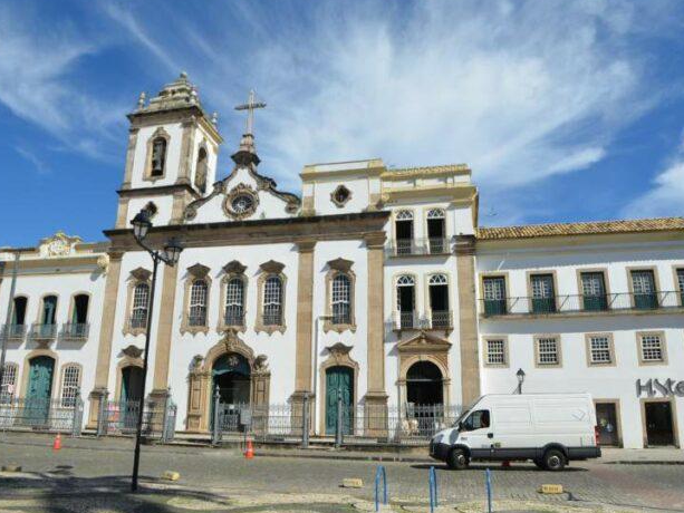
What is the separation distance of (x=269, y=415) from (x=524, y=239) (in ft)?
41.7

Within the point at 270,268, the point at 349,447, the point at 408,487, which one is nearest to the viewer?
the point at 408,487

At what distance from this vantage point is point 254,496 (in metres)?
11.6

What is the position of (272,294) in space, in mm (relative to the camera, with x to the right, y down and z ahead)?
(-3076, 1707, 28509)

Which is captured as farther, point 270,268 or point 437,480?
point 270,268

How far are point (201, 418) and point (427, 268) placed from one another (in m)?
11.5

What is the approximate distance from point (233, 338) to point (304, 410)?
534 centimetres

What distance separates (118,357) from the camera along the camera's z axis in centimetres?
2914

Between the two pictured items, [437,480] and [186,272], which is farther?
[186,272]

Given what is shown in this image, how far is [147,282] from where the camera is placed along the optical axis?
98.6 ft

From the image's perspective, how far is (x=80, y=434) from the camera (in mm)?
27402

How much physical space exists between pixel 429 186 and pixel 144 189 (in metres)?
14.1

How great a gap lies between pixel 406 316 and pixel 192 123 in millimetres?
14931

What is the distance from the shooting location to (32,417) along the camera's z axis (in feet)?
94.7

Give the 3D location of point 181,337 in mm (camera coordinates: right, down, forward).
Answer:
(-7221, 3632, 28772)

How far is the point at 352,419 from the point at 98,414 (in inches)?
440

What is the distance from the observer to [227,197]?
3031 cm

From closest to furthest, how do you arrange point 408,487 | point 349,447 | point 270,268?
1. point 408,487
2. point 349,447
3. point 270,268

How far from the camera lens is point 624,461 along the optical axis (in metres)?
19.9

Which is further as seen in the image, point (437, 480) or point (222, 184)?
point (222, 184)

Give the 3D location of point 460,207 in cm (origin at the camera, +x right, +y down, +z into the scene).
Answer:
(501, -206, 2734)

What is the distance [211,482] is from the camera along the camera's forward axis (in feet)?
45.7

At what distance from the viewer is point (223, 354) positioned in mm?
28022
